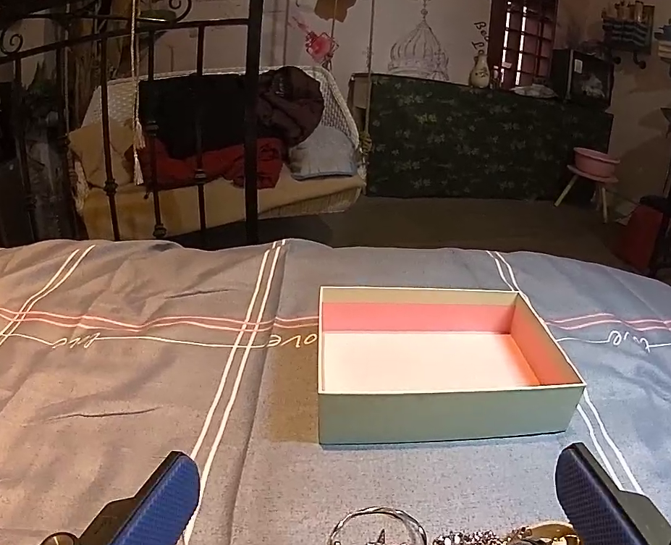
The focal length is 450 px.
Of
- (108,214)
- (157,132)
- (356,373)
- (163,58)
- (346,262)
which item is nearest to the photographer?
(356,373)

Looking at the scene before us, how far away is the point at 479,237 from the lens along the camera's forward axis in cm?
219.0

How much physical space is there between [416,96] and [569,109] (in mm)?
1207

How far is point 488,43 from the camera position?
9.242 ft

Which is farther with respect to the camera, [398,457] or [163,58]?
[163,58]

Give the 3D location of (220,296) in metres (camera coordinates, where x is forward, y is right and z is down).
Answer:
(0.521, -0.138, 0.027)

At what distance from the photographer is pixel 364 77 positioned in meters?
2.540

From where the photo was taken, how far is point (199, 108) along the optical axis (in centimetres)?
163.5

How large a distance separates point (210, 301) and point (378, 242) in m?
1.594

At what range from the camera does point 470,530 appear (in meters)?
0.231

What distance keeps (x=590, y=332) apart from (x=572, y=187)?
9.382 feet

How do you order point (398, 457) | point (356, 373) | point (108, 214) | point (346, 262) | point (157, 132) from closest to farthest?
point (398, 457) < point (356, 373) < point (346, 262) < point (108, 214) < point (157, 132)

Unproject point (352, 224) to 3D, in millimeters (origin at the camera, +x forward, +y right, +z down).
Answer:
(2280, 87, -250)

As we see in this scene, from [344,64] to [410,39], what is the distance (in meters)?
0.496

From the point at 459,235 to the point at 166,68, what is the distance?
199.7 centimetres

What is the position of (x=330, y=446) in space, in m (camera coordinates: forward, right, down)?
(0.303, -0.005, 0.124)

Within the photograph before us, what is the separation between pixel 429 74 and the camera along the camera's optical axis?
9.344 ft

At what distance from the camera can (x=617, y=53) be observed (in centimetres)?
267.0

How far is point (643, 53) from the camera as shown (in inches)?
95.31

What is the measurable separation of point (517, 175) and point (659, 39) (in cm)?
154.0

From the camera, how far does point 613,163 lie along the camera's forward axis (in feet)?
8.270

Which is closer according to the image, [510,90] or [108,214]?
[108,214]

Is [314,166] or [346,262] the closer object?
[346,262]
